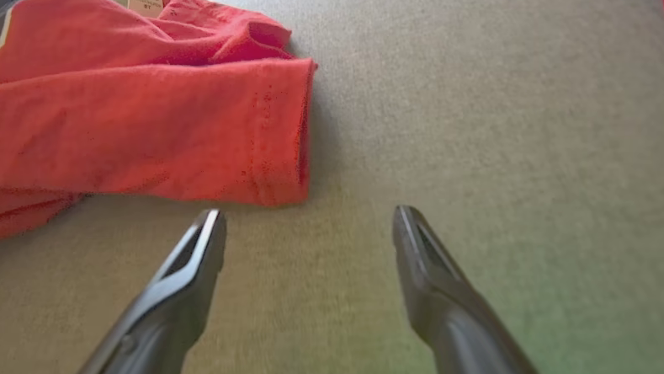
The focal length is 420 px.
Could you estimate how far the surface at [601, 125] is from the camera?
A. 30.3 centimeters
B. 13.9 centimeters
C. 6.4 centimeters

B. 13.9 centimeters

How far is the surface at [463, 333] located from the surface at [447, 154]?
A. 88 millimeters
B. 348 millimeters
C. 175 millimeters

A. 88 millimeters

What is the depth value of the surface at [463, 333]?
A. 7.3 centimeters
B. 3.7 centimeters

A. 7.3 centimeters

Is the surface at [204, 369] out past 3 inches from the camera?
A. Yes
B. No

A. Yes

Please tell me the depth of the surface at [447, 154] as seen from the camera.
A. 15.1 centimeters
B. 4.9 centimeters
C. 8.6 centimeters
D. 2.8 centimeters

A. 15.1 centimeters

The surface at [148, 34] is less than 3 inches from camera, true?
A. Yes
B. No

B. No

